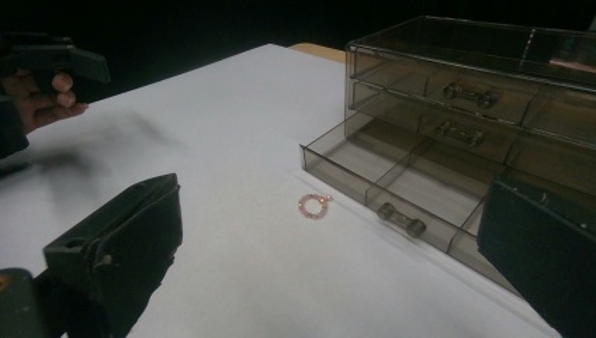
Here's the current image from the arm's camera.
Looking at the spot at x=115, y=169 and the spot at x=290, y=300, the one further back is the spot at x=115, y=169.
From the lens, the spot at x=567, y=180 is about 8.0 in away.
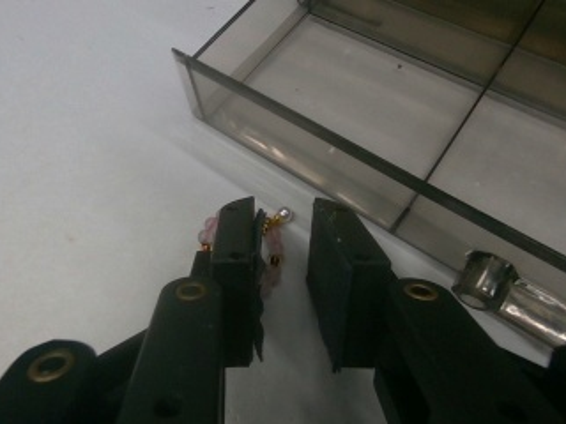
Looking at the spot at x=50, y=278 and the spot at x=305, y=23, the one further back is the spot at x=305, y=23.
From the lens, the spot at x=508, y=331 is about 4.2 in away.
